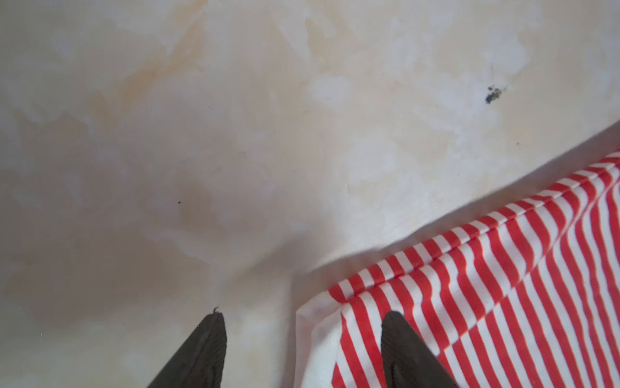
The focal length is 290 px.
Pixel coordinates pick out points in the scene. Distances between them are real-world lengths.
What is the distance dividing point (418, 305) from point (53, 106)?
16.7 centimetres

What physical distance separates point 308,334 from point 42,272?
4.27 inches

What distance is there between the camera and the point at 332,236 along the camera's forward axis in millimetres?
127

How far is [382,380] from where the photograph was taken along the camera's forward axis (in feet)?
0.460

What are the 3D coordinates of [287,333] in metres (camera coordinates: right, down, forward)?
(-0.010, 0.056, 0.130)

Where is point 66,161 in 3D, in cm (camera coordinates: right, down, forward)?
(-9.2, -1.2, 10.4)

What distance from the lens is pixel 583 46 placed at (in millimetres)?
135

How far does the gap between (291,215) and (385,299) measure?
0.054m

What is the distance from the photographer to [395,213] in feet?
0.428

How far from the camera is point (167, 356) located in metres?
0.122

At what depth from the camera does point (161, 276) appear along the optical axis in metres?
0.117

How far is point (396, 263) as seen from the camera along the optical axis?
13.3 centimetres

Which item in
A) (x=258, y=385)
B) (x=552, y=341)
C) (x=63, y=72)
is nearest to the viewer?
(x=63, y=72)

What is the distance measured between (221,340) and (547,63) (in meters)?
0.174

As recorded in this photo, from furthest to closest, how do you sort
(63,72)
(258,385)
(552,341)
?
(552,341)
(258,385)
(63,72)

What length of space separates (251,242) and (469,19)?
0.425 feet

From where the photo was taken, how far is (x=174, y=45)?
0.104 metres

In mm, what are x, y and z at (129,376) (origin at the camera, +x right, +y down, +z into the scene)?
(-74, 69, 120)

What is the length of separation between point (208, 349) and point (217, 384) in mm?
18

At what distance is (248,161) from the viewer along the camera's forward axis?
11.6 centimetres

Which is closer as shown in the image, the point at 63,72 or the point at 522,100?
the point at 63,72

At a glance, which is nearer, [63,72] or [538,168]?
[63,72]

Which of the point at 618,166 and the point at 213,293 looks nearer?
the point at 213,293
